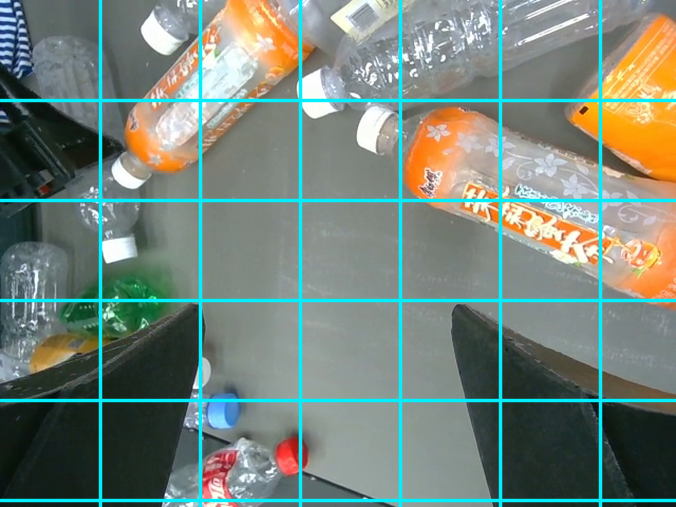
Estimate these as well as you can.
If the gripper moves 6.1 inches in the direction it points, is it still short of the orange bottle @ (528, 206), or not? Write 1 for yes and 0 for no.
0
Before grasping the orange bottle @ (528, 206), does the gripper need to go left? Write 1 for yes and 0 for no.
0
